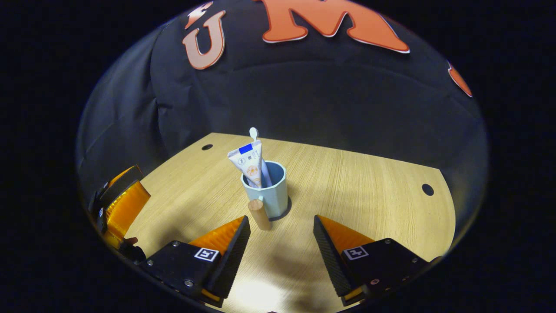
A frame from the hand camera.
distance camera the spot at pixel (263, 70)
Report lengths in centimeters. 31.1 centimetres.
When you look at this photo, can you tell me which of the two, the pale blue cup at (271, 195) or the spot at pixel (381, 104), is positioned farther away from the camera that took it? The spot at pixel (381, 104).
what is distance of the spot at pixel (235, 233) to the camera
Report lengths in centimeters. 10.5 centimetres.
